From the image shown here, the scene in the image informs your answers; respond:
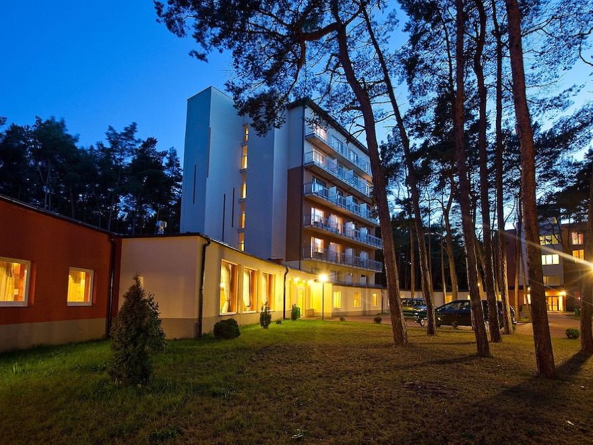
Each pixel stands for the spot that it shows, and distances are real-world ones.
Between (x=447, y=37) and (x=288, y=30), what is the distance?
569cm

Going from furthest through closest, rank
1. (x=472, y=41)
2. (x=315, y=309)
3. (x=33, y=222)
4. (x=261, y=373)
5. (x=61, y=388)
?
(x=315, y=309), (x=472, y=41), (x=33, y=222), (x=261, y=373), (x=61, y=388)

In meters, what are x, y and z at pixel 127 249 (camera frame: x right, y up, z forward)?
(-5.26, -0.85, 12.28)

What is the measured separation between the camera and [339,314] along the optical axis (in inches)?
1163

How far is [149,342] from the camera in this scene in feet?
18.6

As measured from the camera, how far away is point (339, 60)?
41.7 ft

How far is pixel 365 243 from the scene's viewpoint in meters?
38.8

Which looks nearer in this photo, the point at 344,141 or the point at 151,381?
the point at 151,381

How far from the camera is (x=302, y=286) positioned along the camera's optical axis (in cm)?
2670

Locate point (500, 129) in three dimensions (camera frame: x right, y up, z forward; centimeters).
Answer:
(727, 333, 1403)

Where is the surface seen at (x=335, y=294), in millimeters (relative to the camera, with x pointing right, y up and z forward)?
(2976, -5468, 29697)

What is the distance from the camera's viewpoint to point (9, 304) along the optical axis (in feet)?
27.9

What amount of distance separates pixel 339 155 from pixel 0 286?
3024cm

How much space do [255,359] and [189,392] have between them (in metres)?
3.13

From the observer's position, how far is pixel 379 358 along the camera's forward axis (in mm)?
8957

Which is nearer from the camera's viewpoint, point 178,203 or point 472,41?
point 472,41

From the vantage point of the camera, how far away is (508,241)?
1616 inches

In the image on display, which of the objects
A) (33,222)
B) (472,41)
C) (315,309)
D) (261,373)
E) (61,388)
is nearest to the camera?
(61,388)

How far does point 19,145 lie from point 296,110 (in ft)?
66.7

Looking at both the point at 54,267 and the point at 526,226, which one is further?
the point at 54,267

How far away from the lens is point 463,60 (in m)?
11.2

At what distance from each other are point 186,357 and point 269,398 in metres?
3.54

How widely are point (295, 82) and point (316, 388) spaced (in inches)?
395
